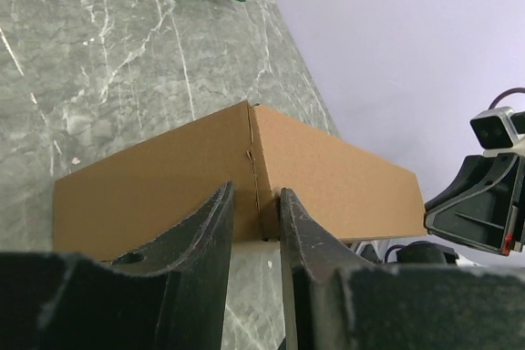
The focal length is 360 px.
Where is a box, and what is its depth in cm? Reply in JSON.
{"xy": [127, 198], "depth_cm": 19.7}
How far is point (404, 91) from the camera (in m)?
0.749
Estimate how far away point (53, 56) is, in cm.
30.1
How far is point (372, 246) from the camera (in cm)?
67.5
